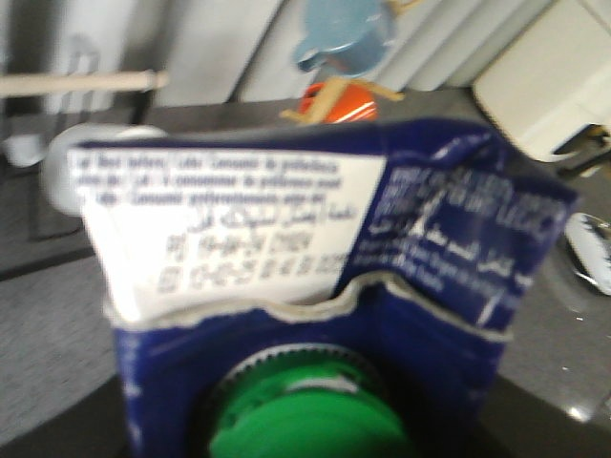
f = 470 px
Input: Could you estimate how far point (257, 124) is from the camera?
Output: approximately 28.9in
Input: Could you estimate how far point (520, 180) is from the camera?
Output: approximately 2.6in
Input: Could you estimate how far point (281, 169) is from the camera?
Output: approximately 2.4in
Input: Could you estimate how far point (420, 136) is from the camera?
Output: approximately 2.7in
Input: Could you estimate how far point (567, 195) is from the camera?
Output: approximately 2.5in
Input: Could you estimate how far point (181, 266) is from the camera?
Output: approximately 2.4in
